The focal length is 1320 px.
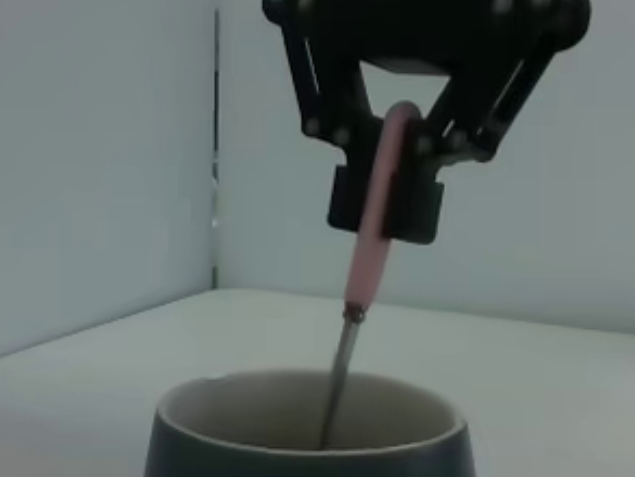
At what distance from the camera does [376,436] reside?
14.23 inches

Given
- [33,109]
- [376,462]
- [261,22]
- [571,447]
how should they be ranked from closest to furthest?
[376,462], [571,447], [33,109], [261,22]

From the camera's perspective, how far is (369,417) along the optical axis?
364 mm

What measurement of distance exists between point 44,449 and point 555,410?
25.7 cm

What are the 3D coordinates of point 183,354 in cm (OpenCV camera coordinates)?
(-7.9, 6.9, 78.0)

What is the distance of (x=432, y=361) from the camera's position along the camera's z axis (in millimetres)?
776

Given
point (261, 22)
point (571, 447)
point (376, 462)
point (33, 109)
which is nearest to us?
point (376, 462)

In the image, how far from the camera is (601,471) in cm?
58.6

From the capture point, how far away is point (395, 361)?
77.4 cm

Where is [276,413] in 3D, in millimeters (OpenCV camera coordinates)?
(-11, 49, 368)

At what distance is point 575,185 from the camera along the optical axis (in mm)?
870

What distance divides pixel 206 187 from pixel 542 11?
0.63 m

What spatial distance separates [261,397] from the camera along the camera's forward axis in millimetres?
368

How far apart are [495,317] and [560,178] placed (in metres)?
0.10

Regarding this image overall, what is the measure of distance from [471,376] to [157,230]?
26.7cm

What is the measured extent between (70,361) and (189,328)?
111 millimetres

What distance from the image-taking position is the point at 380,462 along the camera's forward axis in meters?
0.31

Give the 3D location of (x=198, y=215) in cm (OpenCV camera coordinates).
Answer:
(-8.7, -1.7, 96.2)

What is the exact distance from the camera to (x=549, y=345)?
2.693 feet

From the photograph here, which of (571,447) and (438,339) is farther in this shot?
(438,339)

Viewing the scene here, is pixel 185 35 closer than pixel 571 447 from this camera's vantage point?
No

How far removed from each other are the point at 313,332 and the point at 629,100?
24.4cm

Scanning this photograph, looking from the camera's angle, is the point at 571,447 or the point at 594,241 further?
the point at 594,241
